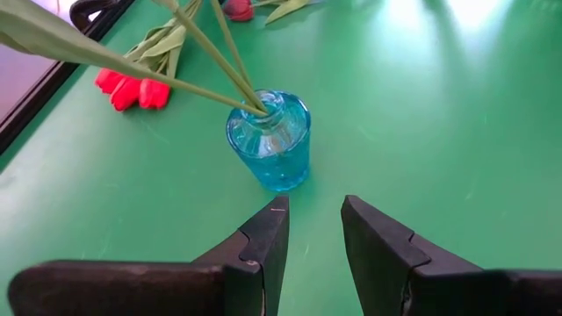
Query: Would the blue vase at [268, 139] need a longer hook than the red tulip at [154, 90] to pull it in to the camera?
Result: No
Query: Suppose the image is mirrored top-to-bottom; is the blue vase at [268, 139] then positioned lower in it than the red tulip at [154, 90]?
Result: No
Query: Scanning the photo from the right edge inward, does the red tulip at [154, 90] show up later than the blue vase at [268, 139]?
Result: Yes
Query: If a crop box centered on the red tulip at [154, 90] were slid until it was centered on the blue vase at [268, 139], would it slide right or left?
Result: Right
